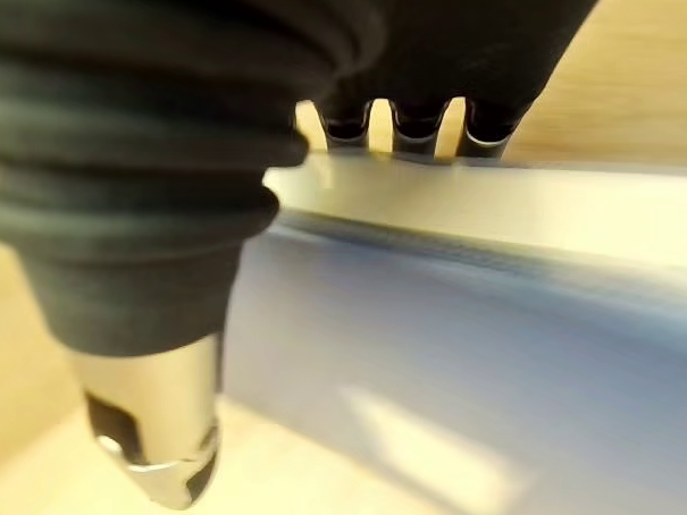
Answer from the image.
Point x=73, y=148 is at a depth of 4.7 centimetres.
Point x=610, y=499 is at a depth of 13.3 centimetres.
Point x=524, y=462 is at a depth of 14.6 centimetres.
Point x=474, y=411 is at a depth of 14.5 centimetres.
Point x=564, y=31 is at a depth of 9.4 centimetres.
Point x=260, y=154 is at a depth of 6.2 centimetres.
